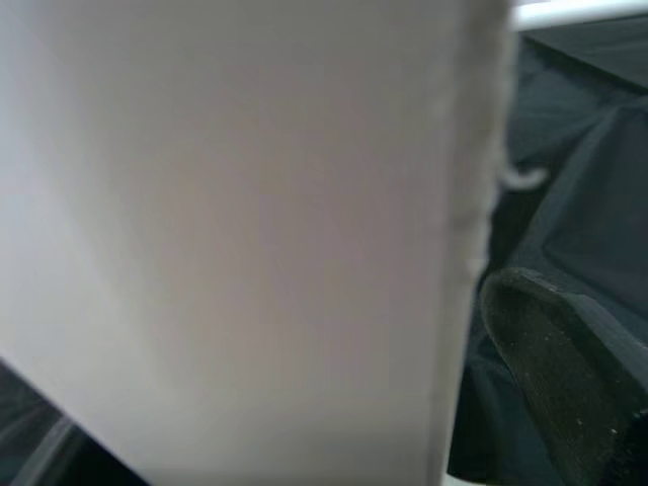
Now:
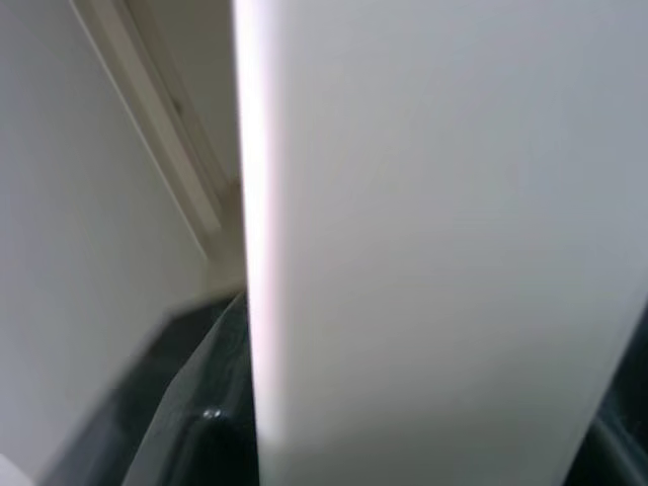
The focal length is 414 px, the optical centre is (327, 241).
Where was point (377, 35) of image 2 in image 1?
out of view
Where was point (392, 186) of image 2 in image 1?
out of view
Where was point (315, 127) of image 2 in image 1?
out of view
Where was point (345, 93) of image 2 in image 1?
out of view
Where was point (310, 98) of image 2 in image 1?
out of view
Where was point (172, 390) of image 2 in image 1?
on the gripper
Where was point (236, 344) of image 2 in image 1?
on the gripper
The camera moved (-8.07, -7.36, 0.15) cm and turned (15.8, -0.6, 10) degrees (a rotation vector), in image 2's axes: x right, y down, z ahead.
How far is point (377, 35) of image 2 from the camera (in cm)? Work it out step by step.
Same point in image 1: out of view, so can't triangulate
Depth ≈ 4.3 cm
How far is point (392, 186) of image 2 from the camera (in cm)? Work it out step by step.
Same point in image 1: out of view, so can't triangulate
Depth ≈ 5.0 cm
